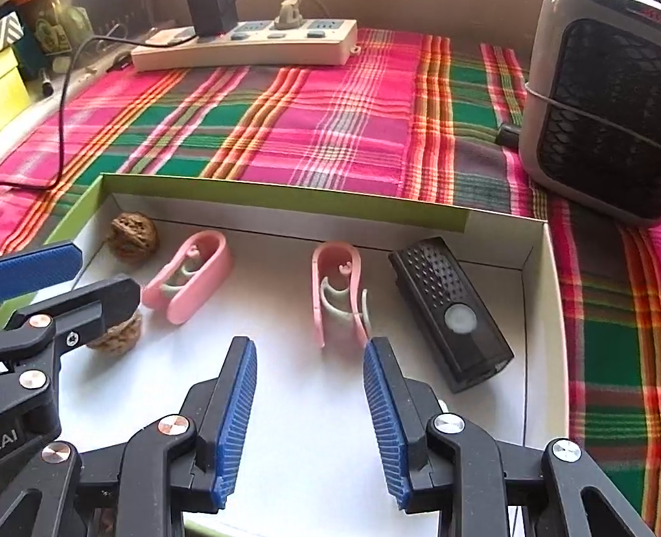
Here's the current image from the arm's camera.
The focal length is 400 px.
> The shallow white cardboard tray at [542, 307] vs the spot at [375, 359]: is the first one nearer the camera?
No
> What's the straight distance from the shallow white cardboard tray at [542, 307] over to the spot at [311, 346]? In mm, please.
100 mm
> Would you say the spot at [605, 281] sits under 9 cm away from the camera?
No
